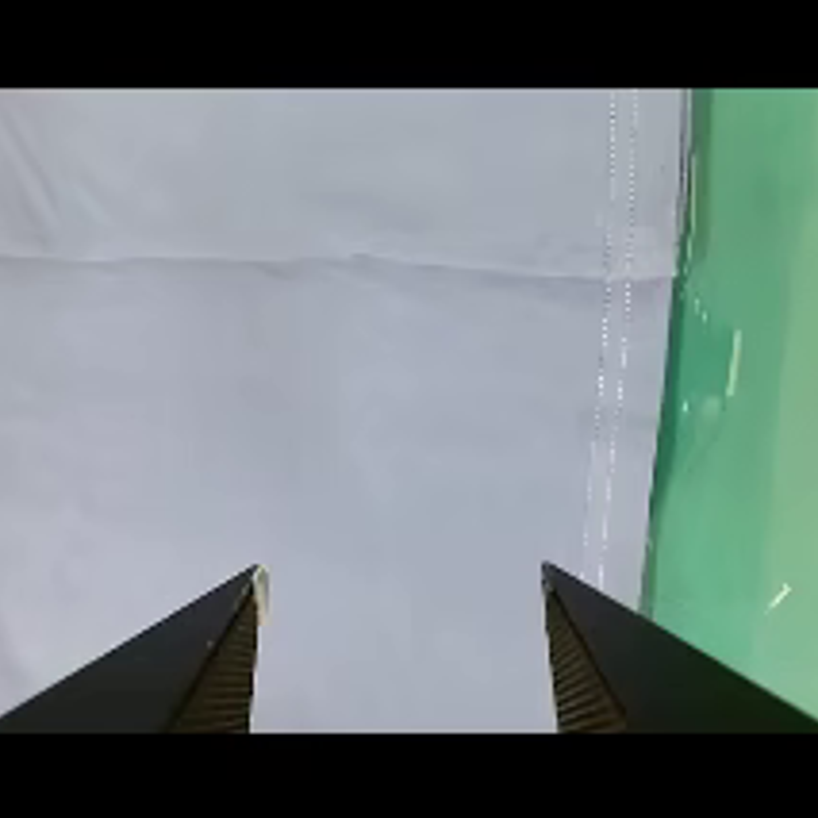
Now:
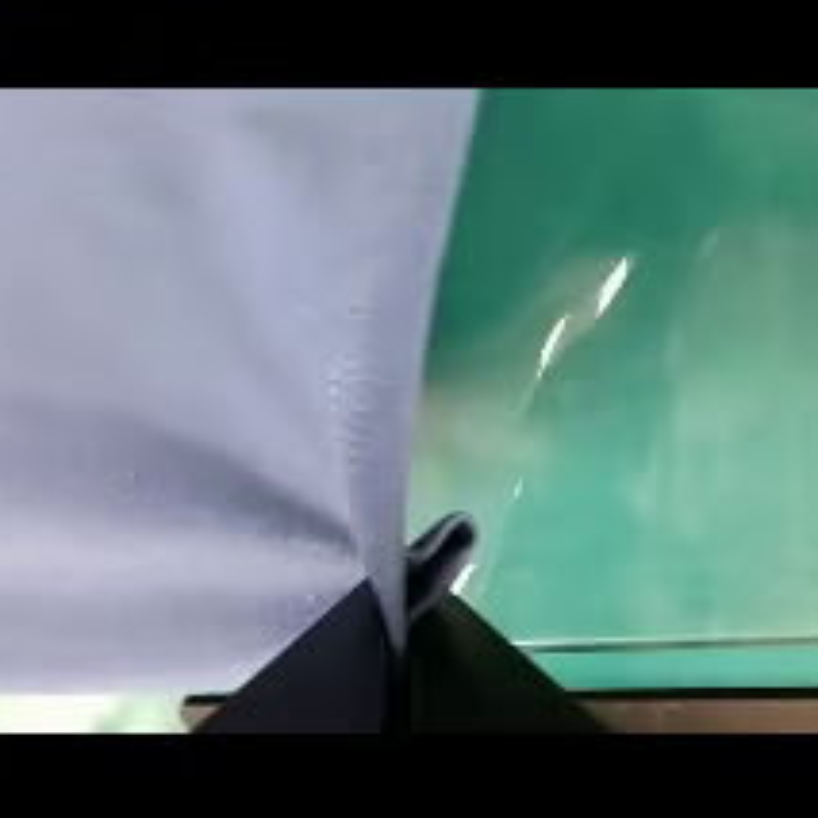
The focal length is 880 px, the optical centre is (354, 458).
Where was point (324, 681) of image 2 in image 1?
on the gripper
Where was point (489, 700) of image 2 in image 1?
on the gripper
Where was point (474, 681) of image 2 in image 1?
on the gripper
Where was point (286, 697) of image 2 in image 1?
on the gripper
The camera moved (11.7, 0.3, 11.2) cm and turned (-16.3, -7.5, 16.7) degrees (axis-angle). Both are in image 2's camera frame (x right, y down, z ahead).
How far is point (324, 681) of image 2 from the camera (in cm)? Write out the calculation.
Match in image 1: it moves with the camera, so can't triangulate
Depth ≈ 11.6 cm
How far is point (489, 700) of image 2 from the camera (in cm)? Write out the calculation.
Match in image 1: it moves with the camera, so can't triangulate
Depth ≈ 11.0 cm
